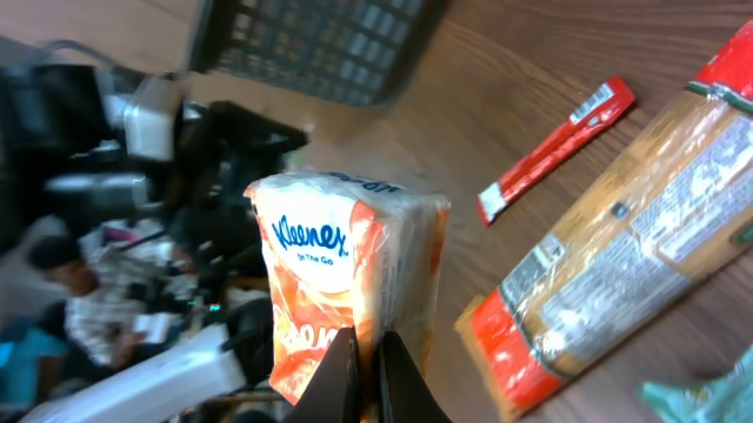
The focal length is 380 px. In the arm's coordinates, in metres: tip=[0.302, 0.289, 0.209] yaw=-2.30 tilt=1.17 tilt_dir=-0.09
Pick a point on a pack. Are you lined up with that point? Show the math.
Pack: at (342, 270)
Spot straight below the gripper: (692, 363)
Gap right in the image ≈ 0.004 m
Gap up in the image ≈ 0.017 m
Image right, in the arm's axes = (cos(yaw), sin(yaw)) = (cos(-2.30), sin(-2.30)) = (-0.666, -0.746)
Image up, in the arm's axes = (-sin(yaw), cos(yaw)) = (0.746, -0.666)
Move = gap right * image right + gap up * image up = 0.004 * (-0.666, -0.746) + 0.017 * (0.746, -0.666) = (0.010, -0.014) m
New position = tip + move = (0.302, 0.289) + (0.010, -0.014) = (0.312, 0.275) m
Distance to move = sqrt(0.010^2 + (-0.014)^2) = 0.017 m
Lined up (within 0.02 m)? 0.017 < 0.02, so yes
